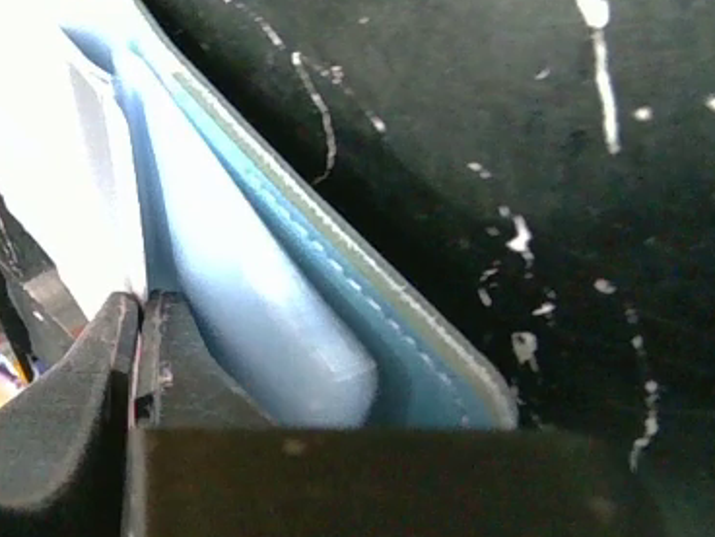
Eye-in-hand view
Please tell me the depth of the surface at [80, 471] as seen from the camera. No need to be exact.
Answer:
66 mm
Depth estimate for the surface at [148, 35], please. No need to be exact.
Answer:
108 mm
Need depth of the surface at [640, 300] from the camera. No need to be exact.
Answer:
76 mm
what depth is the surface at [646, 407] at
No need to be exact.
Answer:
82 mm
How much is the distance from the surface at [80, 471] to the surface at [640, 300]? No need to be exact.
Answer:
48 mm
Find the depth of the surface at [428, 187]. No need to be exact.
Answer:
89 mm
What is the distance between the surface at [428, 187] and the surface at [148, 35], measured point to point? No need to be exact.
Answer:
45 mm
